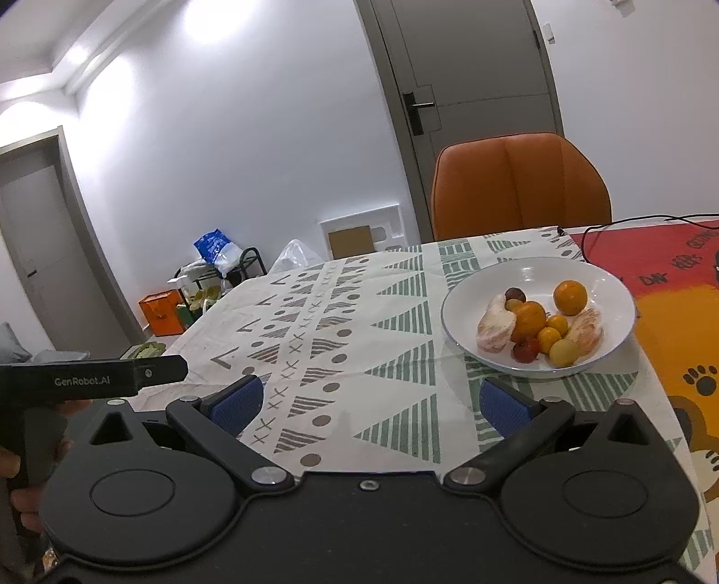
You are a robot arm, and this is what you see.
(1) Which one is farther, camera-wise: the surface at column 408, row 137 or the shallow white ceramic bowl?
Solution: The farther one is the surface at column 408, row 137.
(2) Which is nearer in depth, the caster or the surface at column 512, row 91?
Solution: This photo doesn't show any caster.
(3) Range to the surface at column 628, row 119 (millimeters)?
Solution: It's roughly 753mm from the lens.
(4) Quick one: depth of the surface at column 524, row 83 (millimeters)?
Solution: Close to 1311mm.
